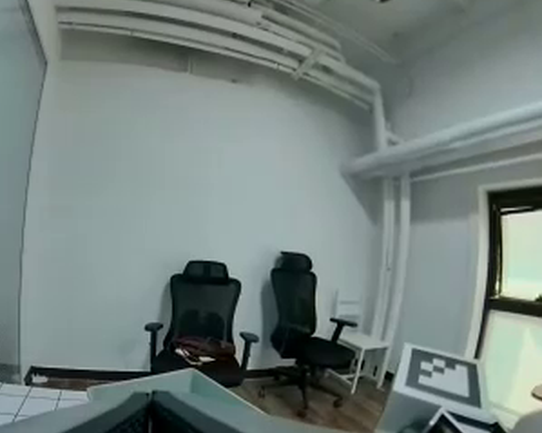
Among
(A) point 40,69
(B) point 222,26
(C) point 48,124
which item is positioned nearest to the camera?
(A) point 40,69

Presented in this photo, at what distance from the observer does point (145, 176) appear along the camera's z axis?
191.3 cm

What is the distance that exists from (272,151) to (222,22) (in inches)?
44.03

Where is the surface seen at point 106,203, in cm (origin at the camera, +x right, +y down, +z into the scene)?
(-115.1, -12.2, 172.5)

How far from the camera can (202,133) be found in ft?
7.24

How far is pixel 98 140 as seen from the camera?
1.76 meters

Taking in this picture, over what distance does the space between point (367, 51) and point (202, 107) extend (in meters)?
1.91

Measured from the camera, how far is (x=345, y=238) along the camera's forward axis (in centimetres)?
284.9

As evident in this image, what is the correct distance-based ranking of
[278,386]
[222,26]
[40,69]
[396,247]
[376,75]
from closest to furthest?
1. [40,69]
2. [222,26]
3. [278,386]
4. [396,247]
5. [376,75]

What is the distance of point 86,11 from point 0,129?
1.26 m

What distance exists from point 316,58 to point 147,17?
1.35m

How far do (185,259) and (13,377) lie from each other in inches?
57.56

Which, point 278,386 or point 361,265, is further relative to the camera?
point 361,265

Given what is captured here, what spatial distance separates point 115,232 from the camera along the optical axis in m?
1.74

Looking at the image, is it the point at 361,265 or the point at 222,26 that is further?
the point at 361,265

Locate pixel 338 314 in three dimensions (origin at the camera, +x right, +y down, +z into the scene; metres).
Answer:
(0.675, 0.904, 2.667)

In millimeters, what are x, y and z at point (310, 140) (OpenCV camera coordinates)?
(396, -723, 2785)

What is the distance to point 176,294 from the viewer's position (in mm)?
1801

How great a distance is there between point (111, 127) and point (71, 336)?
1637 millimetres

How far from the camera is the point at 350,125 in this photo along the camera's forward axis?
313.0 cm

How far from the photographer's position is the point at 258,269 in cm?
231.2

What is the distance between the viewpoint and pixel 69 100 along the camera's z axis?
5.488 feet

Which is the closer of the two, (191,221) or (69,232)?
(69,232)
